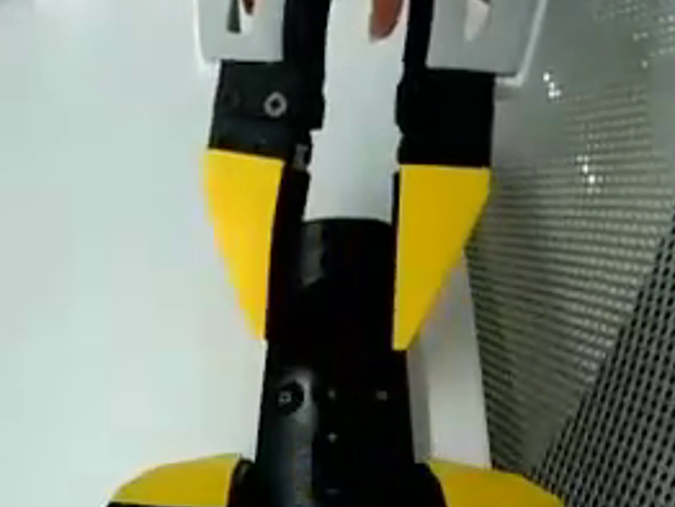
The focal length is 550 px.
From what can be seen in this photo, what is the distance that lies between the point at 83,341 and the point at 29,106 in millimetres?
186

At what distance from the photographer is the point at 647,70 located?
16.5 centimetres

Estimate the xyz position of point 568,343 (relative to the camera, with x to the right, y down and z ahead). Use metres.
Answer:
(0.079, 0.033, 0.176)

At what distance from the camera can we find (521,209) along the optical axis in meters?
0.209

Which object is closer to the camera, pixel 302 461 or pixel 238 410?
pixel 302 461

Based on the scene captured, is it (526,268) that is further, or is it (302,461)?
(526,268)

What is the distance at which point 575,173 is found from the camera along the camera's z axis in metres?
0.190

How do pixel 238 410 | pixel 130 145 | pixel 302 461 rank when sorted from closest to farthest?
pixel 302 461 → pixel 238 410 → pixel 130 145

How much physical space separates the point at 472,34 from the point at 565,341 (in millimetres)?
115

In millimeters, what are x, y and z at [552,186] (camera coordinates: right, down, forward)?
(83, -25, 198)

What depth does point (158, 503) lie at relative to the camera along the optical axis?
8.4cm

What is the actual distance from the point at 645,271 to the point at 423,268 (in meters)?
0.087

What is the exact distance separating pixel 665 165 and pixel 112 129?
244mm

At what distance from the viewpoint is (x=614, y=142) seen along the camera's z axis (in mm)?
176

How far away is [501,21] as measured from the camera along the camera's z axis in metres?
0.110

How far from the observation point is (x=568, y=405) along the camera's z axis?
0.547ft

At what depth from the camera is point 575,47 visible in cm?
19.5

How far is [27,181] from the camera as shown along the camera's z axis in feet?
0.735

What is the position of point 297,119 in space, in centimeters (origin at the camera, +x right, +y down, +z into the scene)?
(-0.9, -3.0, 11.9)

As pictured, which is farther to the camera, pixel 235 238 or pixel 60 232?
pixel 60 232

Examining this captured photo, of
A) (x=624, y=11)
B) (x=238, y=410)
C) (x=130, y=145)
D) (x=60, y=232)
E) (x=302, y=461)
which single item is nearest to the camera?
(x=302, y=461)

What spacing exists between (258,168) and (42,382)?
0.331 ft

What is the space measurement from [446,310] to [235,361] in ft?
0.221
